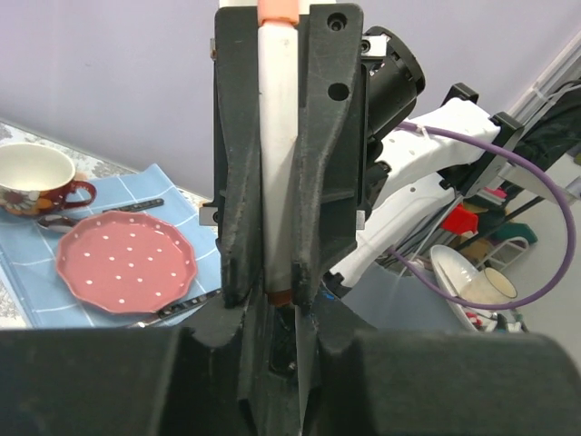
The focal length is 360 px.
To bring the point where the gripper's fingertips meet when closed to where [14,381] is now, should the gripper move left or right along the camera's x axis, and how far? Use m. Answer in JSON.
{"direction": "left", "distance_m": 0.022}

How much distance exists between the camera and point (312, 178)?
0.103 meters

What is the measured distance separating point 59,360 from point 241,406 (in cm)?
4.3

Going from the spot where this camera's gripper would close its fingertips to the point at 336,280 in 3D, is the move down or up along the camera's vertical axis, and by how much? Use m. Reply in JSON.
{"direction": "down", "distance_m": 0.063}

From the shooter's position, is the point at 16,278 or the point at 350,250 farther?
the point at 16,278

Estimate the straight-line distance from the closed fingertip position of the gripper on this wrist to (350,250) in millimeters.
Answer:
31

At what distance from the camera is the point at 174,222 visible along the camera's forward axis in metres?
0.645

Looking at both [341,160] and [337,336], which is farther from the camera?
[341,160]

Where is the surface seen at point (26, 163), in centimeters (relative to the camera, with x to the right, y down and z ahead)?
(-38.8, -8.8, 53.3)

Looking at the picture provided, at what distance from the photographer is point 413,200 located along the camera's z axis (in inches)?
18.90

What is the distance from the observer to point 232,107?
0.124 m

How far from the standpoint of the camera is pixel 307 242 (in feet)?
0.293

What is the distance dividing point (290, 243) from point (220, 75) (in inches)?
2.70

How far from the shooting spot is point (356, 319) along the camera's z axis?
83mm

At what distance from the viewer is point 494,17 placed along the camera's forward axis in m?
0.558

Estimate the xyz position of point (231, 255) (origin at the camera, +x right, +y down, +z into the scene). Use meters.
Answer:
(-0.013, 0.008, 0.088)

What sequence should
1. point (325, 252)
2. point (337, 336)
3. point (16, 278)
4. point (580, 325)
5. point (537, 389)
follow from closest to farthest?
point (537, 389) < point (337, 336) < point (325, 252) < point (16, 278) < point (580, 325)

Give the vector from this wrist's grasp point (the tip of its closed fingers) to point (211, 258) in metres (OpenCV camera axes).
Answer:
(-0.122, 0.046, 0.467)

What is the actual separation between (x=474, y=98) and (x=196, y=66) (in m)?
0.453

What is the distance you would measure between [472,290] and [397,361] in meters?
0.915

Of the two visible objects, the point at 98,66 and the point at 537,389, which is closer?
the point at 537,389

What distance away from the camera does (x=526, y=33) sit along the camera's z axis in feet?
1.867

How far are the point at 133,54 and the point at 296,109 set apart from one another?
2.049 ft

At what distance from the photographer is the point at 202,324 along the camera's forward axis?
0.078 m

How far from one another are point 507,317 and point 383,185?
72.6cm

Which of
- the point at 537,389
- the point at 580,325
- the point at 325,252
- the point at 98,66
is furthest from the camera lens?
the point at 580,325

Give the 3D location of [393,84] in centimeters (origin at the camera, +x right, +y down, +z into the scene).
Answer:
(7.0, -8.7, 22.6)
